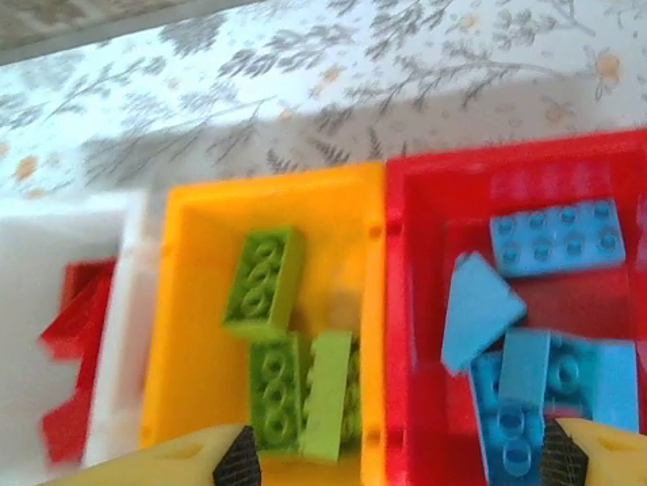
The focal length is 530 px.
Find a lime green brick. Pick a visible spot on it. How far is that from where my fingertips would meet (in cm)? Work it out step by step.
Where the fingertips would meet: pixel (400, 446), depth ≈ 9.3 cm
Lime green brick: pixel (261, 295), depth ≈ 29.8 cm
Ahead = object depth − fingertip depth = 29.8 − 9.3 = 20.5 cm
Right of the fingertips ≈ -7.5 cm
Down from the fingertips ≈ -0.7 cm
Distance = √(ahead² + right² + down²) = √(20.5² + (-7.5)² + (-0.7)²) = 21.8 cm
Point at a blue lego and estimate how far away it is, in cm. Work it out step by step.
Pixel: (569, 237)
Edge pixels: (492, 249), (620, 230)
Size in the image = √((620 − 492)² + (249 − 230)²) = 129 px
Actual size ≈ 6.3 cm
Distance from the camera = focal length × actual size / size in the image = 530 × 6.3 / 129 = 25.9 cm
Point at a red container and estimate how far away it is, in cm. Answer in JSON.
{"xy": [445, 196], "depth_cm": 26.5}
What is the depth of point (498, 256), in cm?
27.4
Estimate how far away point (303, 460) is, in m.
0.290
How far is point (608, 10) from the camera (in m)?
0.317
